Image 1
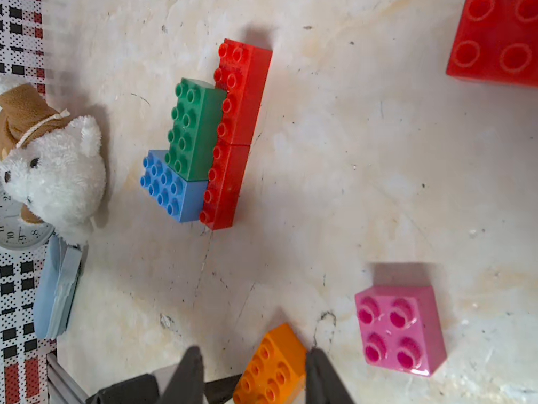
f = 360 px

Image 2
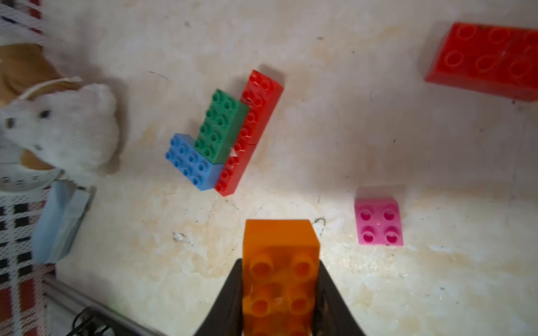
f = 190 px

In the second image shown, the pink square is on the right.
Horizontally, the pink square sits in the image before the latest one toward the right.
